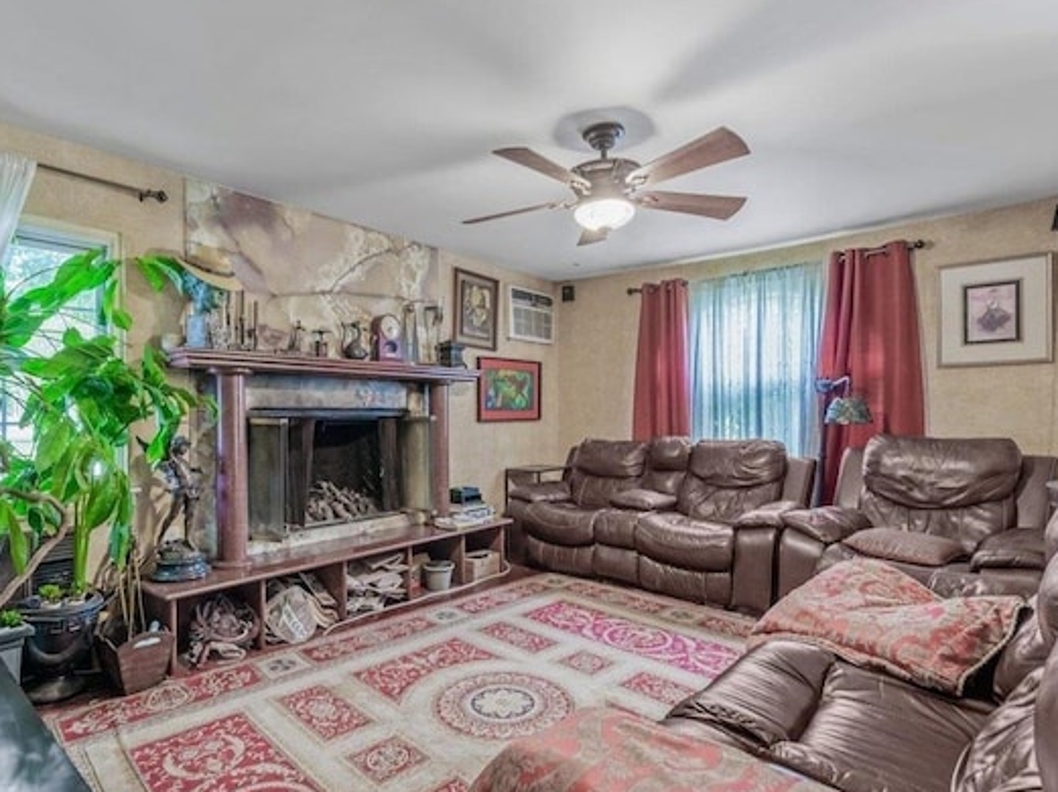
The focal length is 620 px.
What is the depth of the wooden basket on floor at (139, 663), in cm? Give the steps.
Edges: (98, 658), (173, 658)
Actual span ~ 32.3 cm
Span in the image = 173 - 98 = 75 px
Depth = focal length * actual span / span in the image = 620 * 32.3 / 75 = 267.0 cm
